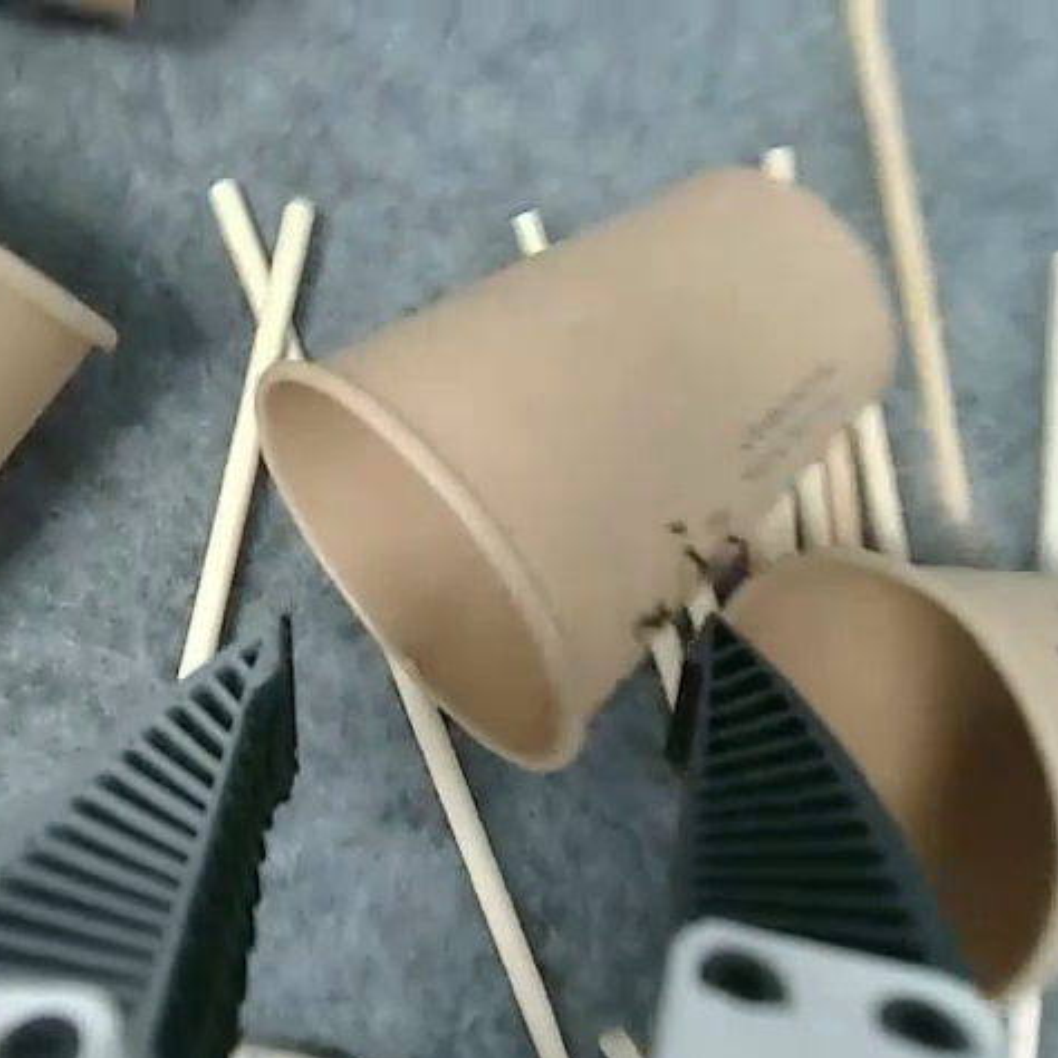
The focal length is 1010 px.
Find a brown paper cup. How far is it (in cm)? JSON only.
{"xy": [507, 474], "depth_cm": 12.7}
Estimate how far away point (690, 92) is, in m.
0.22
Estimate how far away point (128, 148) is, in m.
0.19
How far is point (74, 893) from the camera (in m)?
0.09
